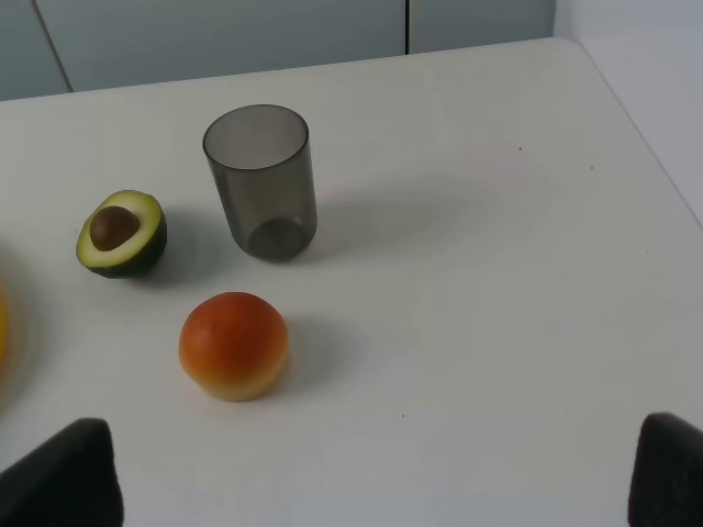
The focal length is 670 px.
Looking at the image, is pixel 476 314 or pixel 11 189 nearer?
pixel 476 314

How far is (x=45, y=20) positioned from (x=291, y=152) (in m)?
0.444

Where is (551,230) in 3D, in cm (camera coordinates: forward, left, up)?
(51.6, -15.2, 2.7)

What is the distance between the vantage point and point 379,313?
0.469m

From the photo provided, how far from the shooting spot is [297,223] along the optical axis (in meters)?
0.482

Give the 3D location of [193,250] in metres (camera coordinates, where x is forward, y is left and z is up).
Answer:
(0.519, 0.124, 0.011)

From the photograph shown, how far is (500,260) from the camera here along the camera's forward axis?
0.498 metres

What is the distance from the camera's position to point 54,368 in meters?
0.449

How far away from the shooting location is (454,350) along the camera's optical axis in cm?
44.6

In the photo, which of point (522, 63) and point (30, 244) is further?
point (522, 63)

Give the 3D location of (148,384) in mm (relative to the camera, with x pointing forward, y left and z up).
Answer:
(438, 133, -78)

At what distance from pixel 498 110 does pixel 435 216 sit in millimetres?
157

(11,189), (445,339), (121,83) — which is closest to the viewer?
(445,339)

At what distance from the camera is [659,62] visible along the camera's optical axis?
55.5 centimetres

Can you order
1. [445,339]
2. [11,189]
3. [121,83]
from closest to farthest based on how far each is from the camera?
[445,339] < [11,189] < [121,83]

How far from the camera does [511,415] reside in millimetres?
412

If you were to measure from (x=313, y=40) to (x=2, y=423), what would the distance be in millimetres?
544

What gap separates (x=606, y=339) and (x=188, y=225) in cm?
32.5

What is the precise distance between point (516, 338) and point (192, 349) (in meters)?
0.211

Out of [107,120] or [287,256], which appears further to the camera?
[107,120]

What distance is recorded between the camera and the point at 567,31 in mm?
734

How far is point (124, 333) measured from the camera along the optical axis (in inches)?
18.39

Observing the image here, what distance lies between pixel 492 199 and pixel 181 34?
1.448 feet
